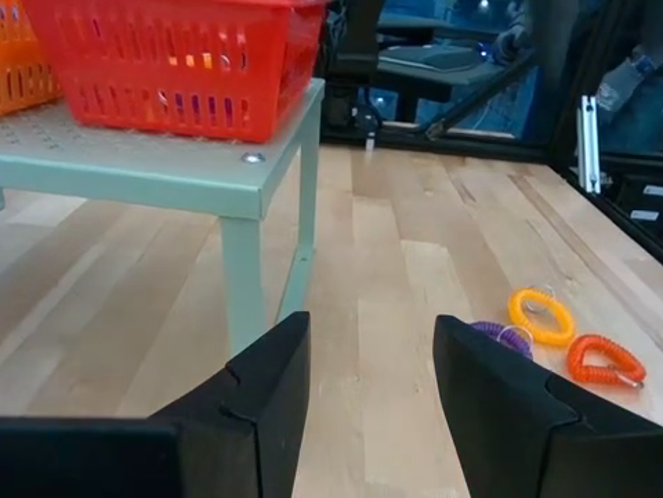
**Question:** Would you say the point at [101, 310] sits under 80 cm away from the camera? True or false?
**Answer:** True

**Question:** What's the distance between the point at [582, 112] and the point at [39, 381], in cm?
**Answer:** 84.3 cm

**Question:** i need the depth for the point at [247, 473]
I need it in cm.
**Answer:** 5.5 cm

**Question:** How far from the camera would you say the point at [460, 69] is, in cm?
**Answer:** 72.9 cm

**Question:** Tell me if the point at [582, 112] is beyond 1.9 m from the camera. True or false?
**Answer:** False

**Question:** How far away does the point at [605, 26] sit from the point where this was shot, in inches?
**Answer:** 28.0 in

